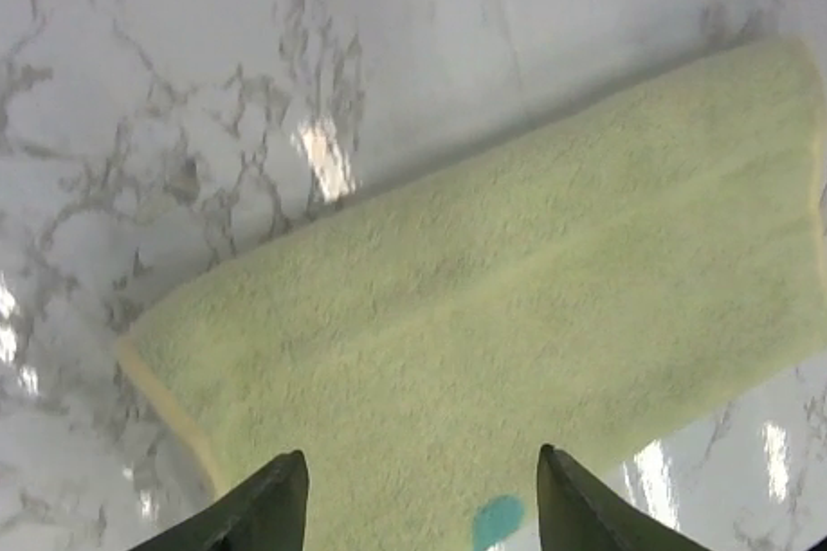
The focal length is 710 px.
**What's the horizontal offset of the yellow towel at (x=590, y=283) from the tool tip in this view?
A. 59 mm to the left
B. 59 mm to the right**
B

